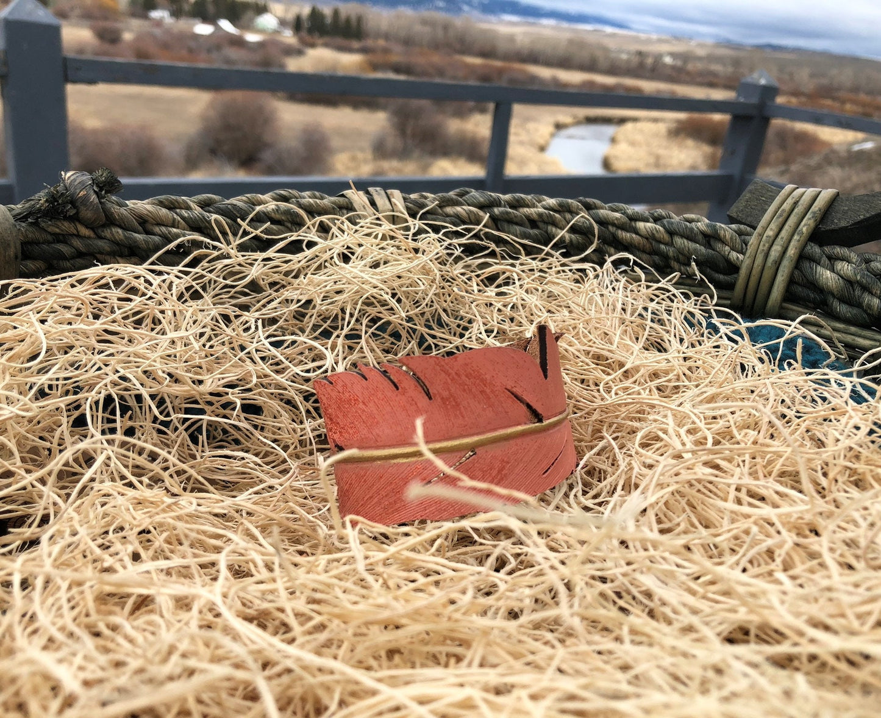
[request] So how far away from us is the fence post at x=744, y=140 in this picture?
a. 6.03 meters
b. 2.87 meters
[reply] b. 2.87 meters
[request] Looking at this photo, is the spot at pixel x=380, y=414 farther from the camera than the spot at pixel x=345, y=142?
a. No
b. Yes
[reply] a. No
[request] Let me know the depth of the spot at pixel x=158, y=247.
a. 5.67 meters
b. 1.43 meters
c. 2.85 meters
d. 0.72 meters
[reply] b. 1.43 meters
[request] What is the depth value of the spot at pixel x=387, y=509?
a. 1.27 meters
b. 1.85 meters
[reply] a. 1.27 meters
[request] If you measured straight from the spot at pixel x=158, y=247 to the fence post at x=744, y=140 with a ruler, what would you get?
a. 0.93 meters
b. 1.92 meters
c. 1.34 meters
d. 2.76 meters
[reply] b. 1.92 meters
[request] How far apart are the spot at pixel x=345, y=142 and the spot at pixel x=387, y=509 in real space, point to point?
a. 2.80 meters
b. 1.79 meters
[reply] b. 1.79 meters
